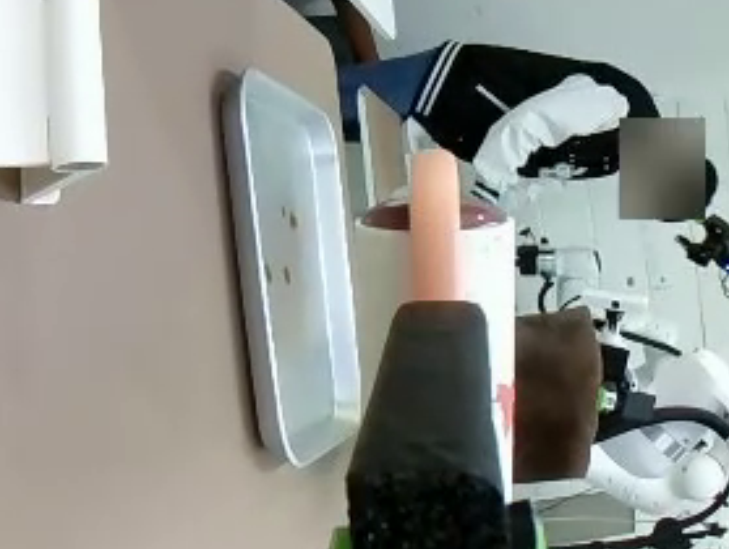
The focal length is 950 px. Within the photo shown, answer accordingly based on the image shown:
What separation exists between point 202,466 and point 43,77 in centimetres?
36.4

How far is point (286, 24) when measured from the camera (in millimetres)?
1029

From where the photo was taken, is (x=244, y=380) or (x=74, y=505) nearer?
(x=74, y=505)

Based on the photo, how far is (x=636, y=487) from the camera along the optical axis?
1.12 metres

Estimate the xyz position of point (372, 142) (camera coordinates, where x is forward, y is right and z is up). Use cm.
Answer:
(221.2, 1.9, 30.9)

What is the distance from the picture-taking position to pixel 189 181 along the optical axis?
0.73 m

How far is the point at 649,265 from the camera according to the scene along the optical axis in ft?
12.27

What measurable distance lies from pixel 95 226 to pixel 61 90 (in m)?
0.18

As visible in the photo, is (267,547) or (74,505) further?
(267,547)

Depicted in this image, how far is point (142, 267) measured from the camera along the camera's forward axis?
0.64 meters

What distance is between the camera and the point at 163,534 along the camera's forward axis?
61.5 cm

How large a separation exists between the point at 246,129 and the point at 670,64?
3.23 meters

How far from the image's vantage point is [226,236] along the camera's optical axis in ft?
2.61

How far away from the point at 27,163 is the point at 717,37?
3714 mm

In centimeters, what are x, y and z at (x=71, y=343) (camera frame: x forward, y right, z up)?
(53.7, -17.1, -4.1)

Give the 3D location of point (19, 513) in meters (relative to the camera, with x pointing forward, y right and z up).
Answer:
(0.464, -0.180, -0.125)

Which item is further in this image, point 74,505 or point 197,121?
point 197,121

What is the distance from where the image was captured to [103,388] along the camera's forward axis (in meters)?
0.57

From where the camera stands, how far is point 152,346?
641mm

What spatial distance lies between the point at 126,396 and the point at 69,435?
77 mm

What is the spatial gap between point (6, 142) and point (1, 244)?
0.09 m
